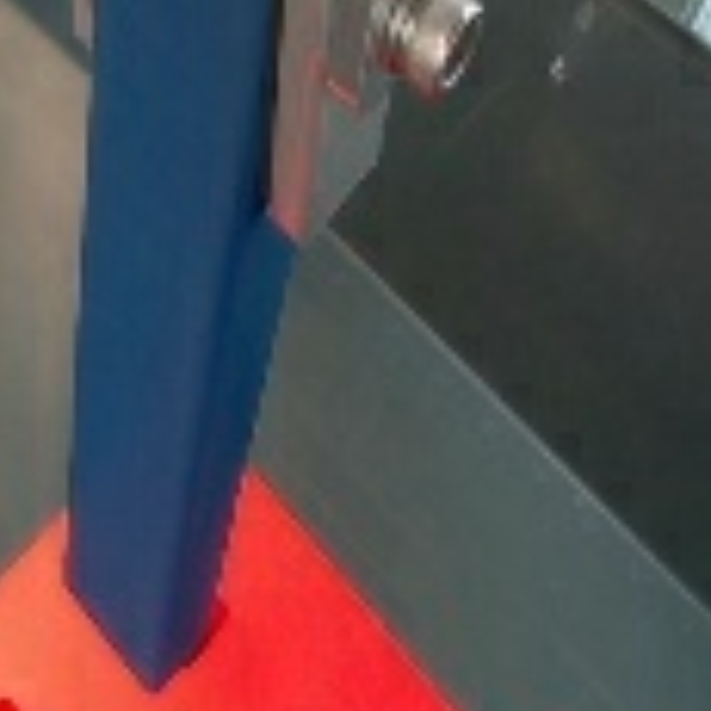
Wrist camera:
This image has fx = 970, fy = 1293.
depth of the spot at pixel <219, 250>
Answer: Somewhere near 6.5 inches.
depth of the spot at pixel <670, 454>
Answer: Somewhere near 16.9 inches.
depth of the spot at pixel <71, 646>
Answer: Somewhere near 12.9 inches.
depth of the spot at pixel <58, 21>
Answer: Somewhere near 20.3 inches.
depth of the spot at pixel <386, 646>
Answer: Somewhere near 13.9 inches.
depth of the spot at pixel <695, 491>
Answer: Somewhere near 16.9 inches.
